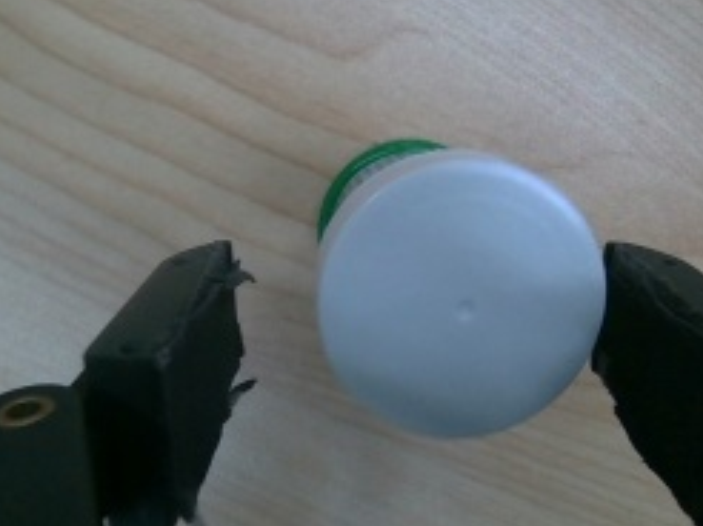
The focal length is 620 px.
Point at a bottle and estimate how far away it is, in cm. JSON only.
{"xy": [455, 287], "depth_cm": 8.4}
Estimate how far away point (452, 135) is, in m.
0.131
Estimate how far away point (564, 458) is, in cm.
15.1
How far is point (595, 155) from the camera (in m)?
0.135
